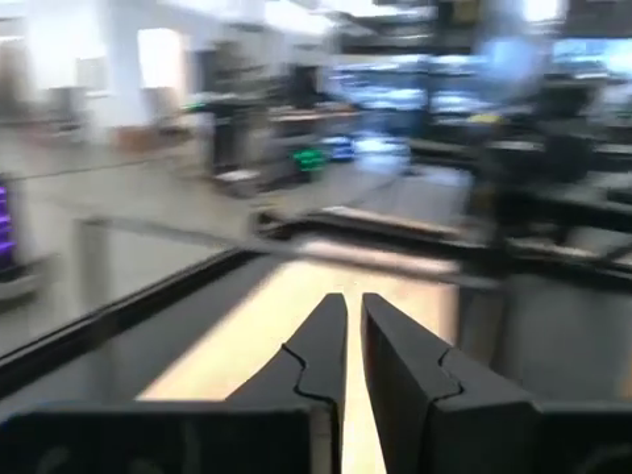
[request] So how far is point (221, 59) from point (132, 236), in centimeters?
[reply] Roughly 250.7 centimeters in a straight line.
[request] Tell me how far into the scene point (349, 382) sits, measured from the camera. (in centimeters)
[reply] The depth is 33.8 centimeters.
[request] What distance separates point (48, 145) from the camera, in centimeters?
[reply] It's about 476.4 centimeters away.
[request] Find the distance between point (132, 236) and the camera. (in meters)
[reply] I'd say 3.104 meters.
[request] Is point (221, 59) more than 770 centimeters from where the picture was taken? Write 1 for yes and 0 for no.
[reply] 0
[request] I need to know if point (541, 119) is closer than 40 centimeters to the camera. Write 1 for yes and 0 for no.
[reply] 0
